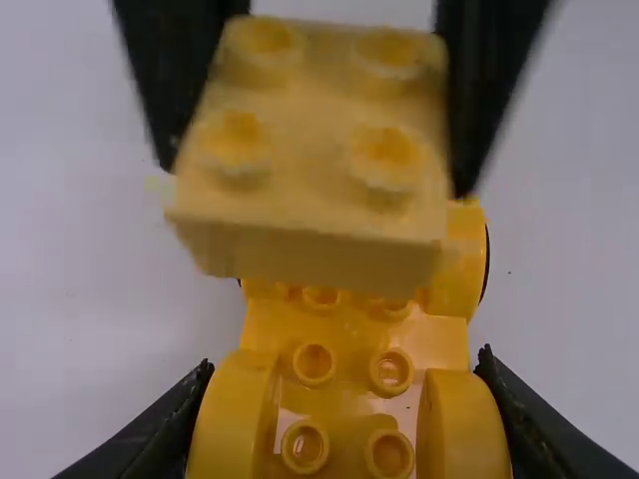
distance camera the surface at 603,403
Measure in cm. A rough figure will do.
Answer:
about 10 cm
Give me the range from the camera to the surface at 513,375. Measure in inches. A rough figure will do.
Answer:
about 3 in
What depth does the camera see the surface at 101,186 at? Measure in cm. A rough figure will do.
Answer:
about 13 cm
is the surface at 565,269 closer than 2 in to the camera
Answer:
nope
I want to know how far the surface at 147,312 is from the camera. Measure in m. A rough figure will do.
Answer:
about 0.11 m
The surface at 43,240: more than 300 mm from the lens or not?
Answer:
nope
